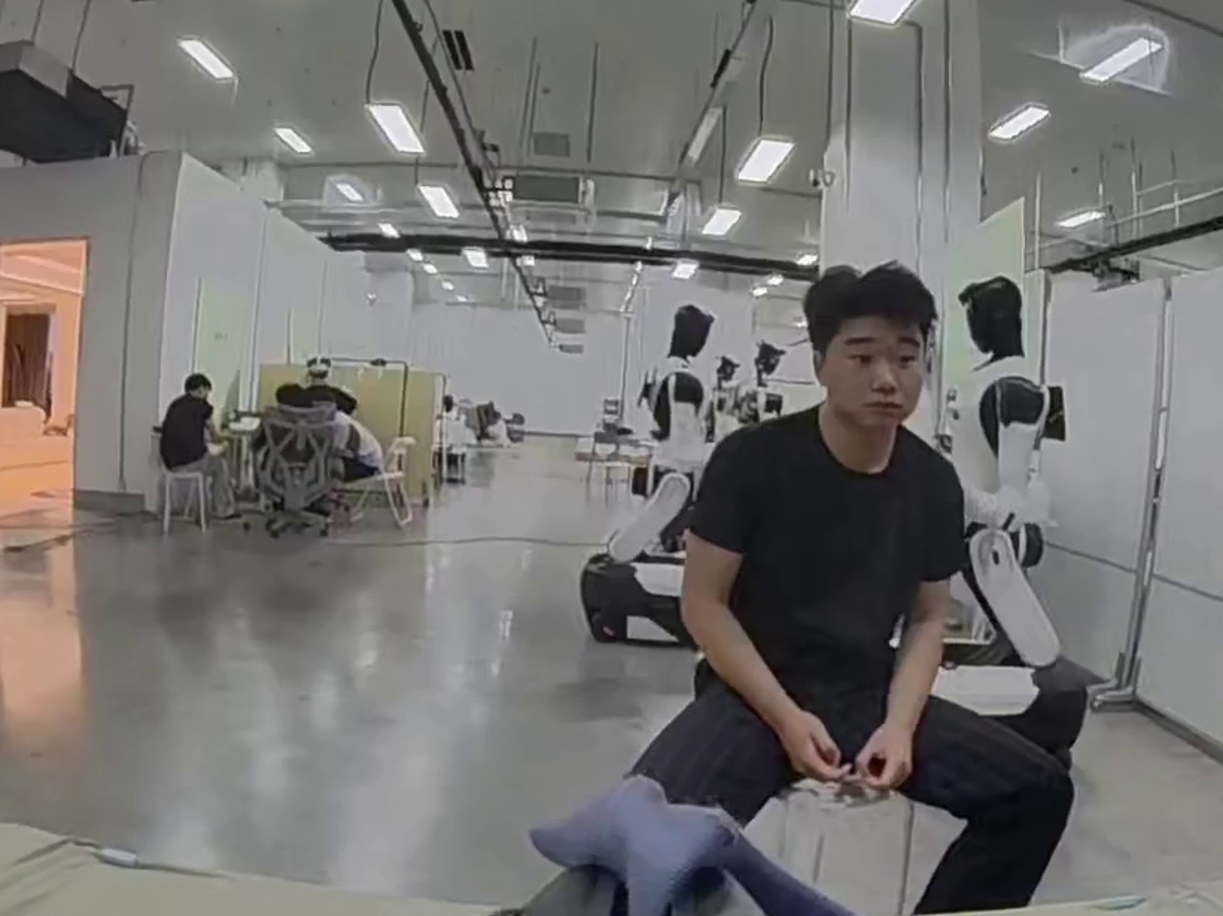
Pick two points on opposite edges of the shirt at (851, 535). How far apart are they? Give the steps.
Actual size ~ 45.1 cm
Opposite edges: (730, 602), (956, 479)
Size in the image = sqrt((956 - 730)**2 + (602 - 479)**2) = 257 px
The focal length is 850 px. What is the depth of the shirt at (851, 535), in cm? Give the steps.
Distance = focal length * actual size / size in the image = 850 * 45.1 / 257 = 149.2 cm
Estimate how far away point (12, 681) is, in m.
2.56
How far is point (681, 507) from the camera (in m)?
3.88
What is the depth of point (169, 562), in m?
4.75
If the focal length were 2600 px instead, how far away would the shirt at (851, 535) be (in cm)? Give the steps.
Distance = focal length * actual size / size in the image = 2600 * 45.1 / 257 = 456.3 cm
